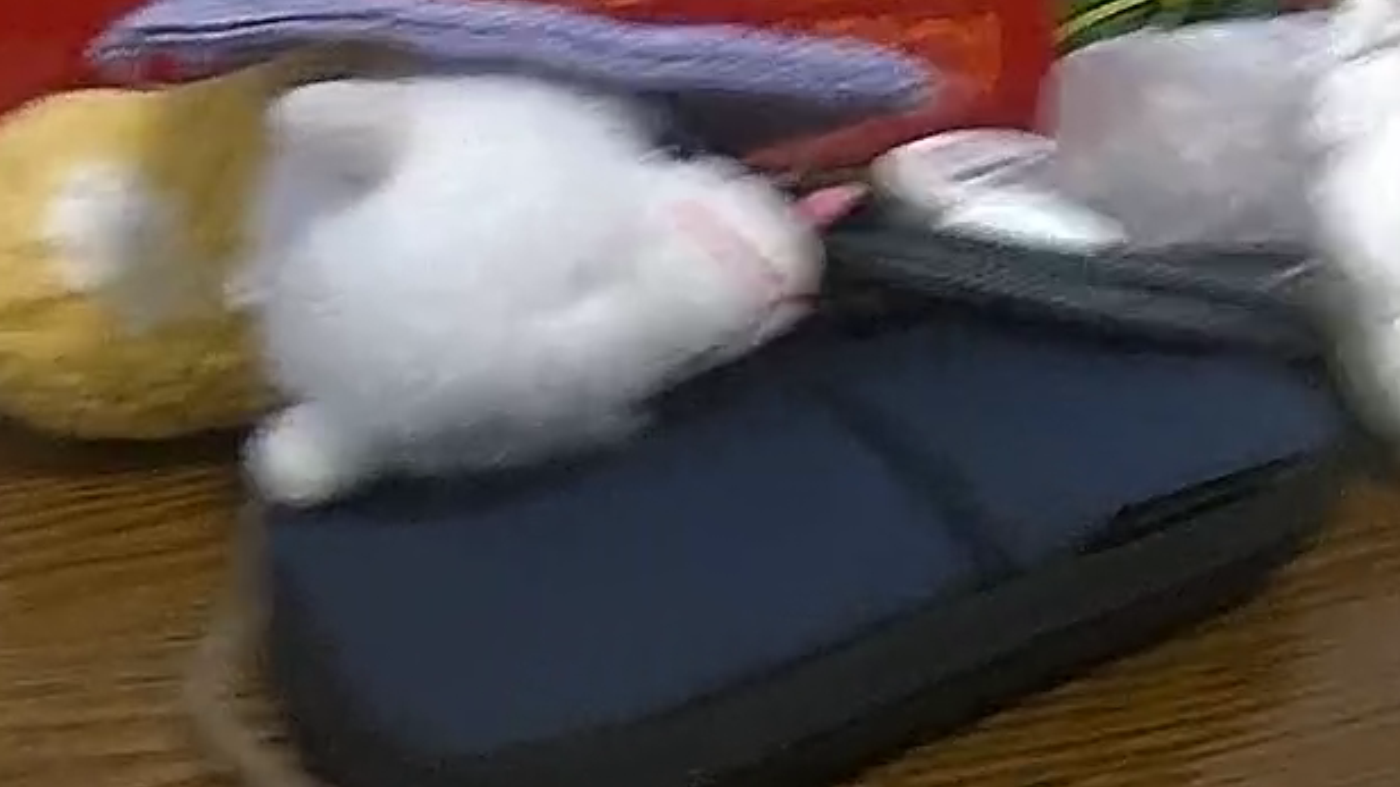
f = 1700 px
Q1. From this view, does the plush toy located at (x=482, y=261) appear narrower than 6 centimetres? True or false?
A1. true

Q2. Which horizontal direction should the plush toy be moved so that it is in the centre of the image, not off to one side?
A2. right

